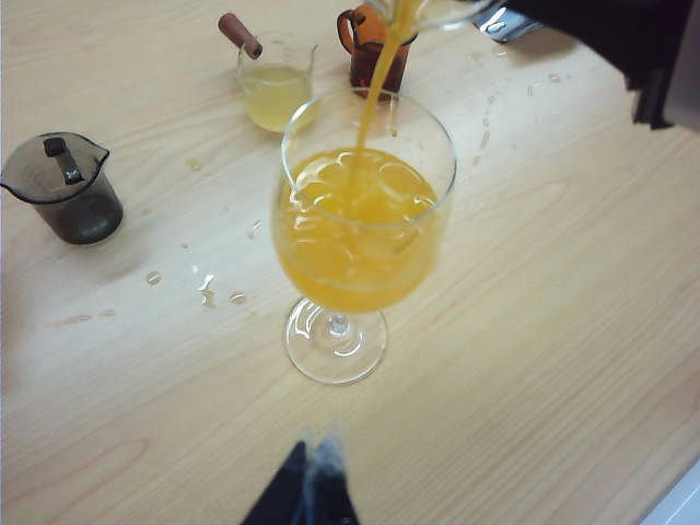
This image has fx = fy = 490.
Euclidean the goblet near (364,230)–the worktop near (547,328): 24 cm
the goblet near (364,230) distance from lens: 18 cm
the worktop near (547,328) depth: 38 cm
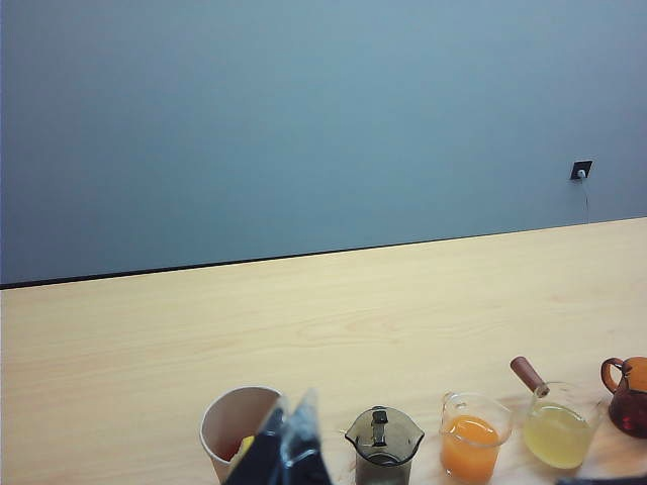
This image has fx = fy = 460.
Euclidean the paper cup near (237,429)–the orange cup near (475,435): 22 cm
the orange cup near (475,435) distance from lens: 43 cm
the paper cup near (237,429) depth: 42 cm
